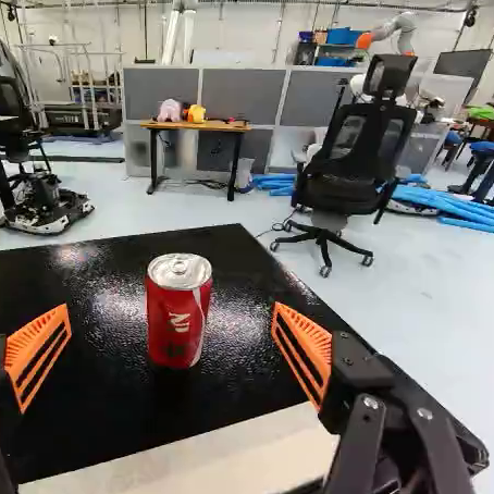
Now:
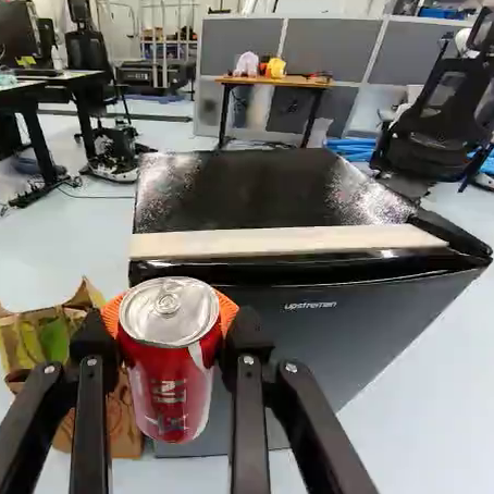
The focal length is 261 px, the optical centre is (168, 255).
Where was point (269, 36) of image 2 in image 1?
[187, 84]
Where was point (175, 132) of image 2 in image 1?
[109, 173]
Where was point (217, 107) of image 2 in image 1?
[146, 149]
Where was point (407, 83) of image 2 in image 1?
[314, 125]
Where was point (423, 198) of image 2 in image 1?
[343, 229]
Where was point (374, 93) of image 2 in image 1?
[287, 134]
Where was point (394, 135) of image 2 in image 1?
[308, 175]
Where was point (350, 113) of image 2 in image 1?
[269, 152]
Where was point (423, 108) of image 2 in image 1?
[331, 149]
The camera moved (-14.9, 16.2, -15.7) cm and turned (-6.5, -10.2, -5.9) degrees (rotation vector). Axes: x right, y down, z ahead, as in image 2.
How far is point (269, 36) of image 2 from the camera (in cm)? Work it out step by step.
In image 1: (187, 84)
Lens distortion: small
With the camera's turn undone = (187, 84) rotated by (6.5, 10.2, 5.9) degrees = (260, 36)
Parallax in x = 260 − 269 = -9 px, too small to triangulate
Depth ≈ 253.7 cm
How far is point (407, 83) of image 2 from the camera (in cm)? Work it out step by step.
In image 1: (314, 125)
Lens distortion: too large to triangulate
Depth ≈ 242.4 cm
